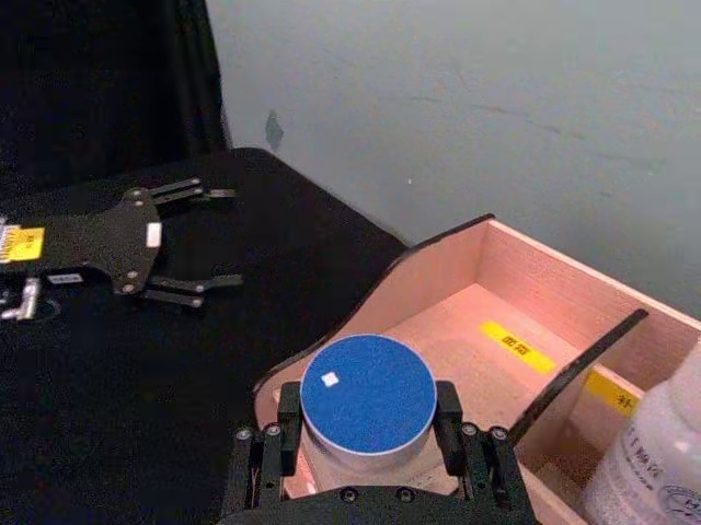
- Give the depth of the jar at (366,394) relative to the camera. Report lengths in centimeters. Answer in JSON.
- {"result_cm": 14.6}
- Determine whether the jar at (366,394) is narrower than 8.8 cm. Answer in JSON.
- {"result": true}
